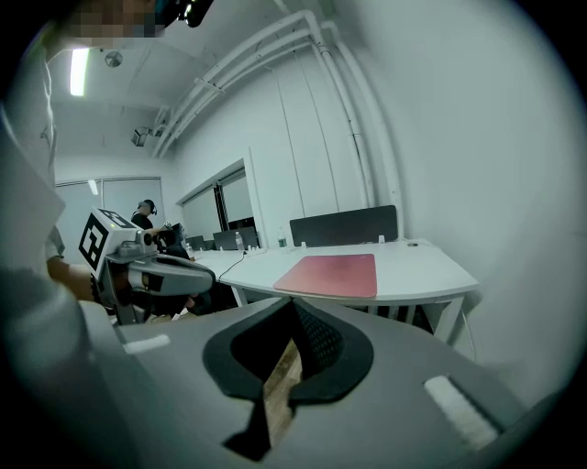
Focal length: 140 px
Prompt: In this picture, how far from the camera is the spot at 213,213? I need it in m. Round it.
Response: 1.97 meters.

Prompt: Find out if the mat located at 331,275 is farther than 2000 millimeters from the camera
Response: nope

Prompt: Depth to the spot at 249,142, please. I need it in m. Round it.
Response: Somewhere near 1.30 meters.

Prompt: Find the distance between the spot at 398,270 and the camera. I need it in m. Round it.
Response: 0.51 meters or so.

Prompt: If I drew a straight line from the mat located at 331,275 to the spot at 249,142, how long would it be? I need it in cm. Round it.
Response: Roughly 150 centimeters in a straight line.

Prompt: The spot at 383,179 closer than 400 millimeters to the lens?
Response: nope

